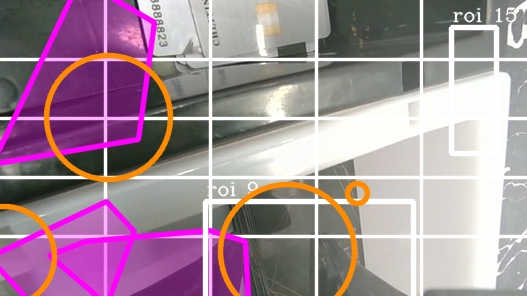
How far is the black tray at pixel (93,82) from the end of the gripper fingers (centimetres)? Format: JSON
{"answer_cm": 8.6}
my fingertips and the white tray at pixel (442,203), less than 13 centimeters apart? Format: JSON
{"answer": true}
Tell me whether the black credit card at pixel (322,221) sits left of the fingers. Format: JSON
{"answer": false}
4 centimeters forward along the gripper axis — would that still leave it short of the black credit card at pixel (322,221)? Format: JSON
{"answer": false}
